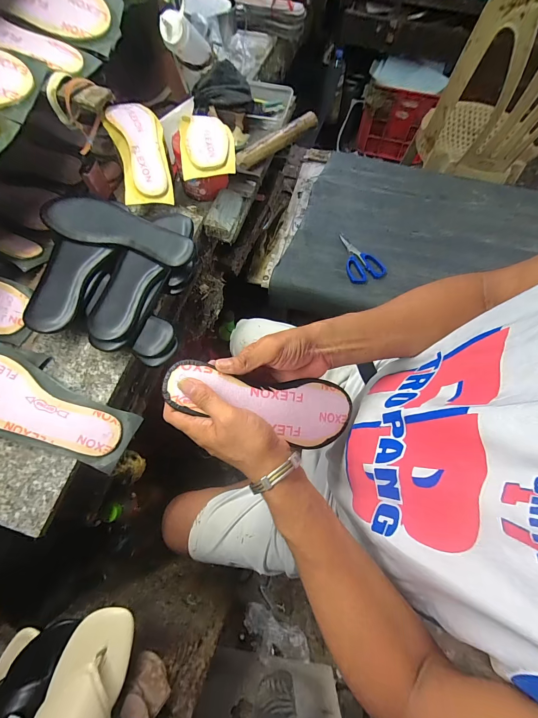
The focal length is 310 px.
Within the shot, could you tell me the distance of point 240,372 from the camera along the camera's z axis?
1.184ft

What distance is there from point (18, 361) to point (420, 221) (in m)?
0.926

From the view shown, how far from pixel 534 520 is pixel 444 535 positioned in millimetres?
77

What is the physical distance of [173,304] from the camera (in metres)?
0.586

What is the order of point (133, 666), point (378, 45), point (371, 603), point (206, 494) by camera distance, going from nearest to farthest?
point (371, 603) < point (133, 666) < point (206, 494) < point (378, 45)

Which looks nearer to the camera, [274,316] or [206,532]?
[206,532]

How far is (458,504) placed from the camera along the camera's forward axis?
0.234m

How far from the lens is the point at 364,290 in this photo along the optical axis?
74.6 cm

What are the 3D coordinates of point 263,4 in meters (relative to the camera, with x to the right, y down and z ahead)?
(-0.014, -0.904, 0.788)

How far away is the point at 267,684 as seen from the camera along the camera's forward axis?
51.9 centimetres

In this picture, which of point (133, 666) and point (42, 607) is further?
point (42, 607)

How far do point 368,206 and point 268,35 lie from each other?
529mm

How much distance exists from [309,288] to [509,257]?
51.8 cm

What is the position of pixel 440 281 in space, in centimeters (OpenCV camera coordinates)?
(22.2, -10.1, 40.0)

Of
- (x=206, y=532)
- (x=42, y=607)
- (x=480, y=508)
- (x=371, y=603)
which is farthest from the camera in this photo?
(x=42, y=607)

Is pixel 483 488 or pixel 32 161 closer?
pixel 483 488

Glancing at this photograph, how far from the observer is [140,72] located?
0.802 meters

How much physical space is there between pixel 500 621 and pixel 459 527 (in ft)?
0.178

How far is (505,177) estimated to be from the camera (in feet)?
3.307

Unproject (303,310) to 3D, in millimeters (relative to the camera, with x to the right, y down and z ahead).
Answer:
(93, -130, 833)

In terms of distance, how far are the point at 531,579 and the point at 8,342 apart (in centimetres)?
67.9

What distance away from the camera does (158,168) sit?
54.4 cm

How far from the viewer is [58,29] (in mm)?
496
